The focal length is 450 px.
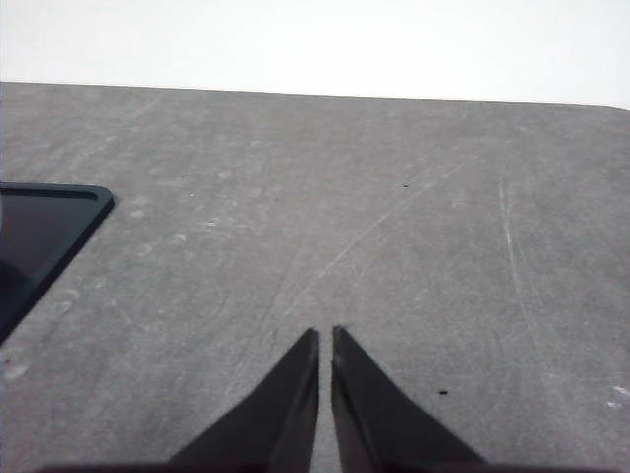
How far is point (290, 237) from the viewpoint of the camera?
371mm

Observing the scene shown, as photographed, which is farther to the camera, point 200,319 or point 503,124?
point 503,124

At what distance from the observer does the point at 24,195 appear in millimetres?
410

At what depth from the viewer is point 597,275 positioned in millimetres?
337

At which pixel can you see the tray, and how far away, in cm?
[44, 221], 37.6 cm

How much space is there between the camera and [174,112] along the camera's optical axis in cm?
61.1

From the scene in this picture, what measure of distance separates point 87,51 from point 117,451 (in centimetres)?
63.4

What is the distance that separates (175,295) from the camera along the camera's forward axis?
31.1cm

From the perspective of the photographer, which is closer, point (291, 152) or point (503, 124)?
point (291, 152)

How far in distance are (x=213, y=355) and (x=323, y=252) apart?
0.12 m

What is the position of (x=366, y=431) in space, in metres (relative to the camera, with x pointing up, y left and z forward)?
(-0.033, -0.009, 0.075)

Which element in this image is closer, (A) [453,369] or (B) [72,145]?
(A) [453,369]

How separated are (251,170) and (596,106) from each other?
558 mm

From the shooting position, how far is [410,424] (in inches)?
3.01

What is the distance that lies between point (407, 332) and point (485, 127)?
0.41 m

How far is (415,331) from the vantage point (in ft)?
0.94

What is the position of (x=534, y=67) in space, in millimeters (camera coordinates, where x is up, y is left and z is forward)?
(247, -322, 654)

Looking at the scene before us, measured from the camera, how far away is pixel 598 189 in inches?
17.72
